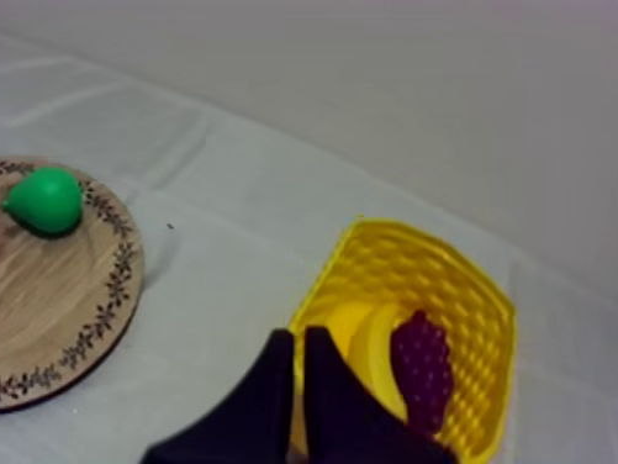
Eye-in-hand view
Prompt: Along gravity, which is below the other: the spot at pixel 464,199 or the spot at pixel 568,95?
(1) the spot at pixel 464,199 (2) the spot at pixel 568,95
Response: 1

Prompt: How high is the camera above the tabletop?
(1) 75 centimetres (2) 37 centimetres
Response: 2

